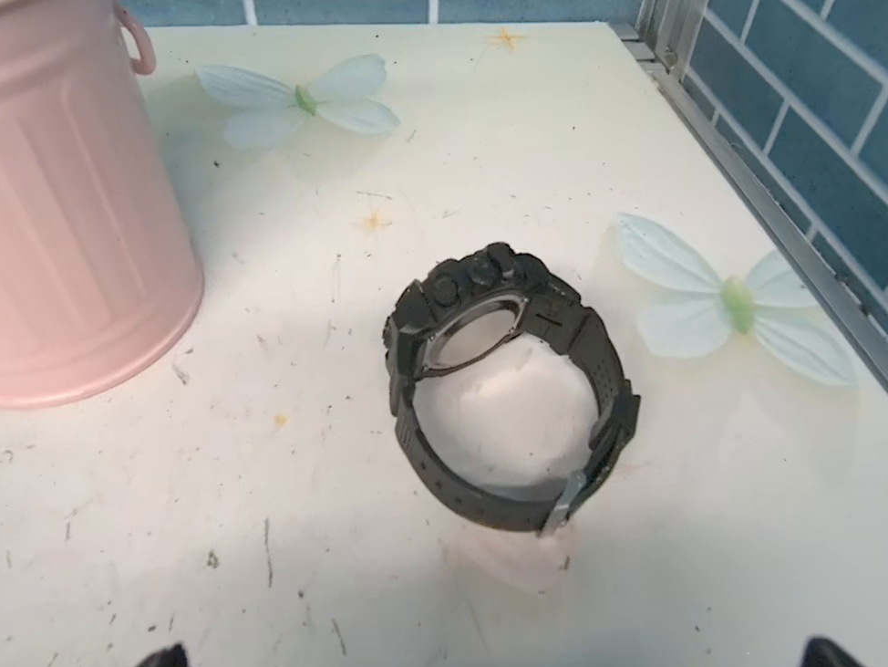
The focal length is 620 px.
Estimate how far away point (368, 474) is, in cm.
19.9
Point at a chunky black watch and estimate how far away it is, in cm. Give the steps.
Pixel: (498, 282)
Opposite edges: (403, 291), (598, 486)
Apparent size = sqrt((598 - 403)^2 + (486 - 291)^2) = 276 px
Real size: about 8.1 cm
Depth = focal length * real size / apparent size = 620 * 8.1 / 276 = 18.2 cm
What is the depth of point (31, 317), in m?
0.181
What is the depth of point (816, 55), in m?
0.364
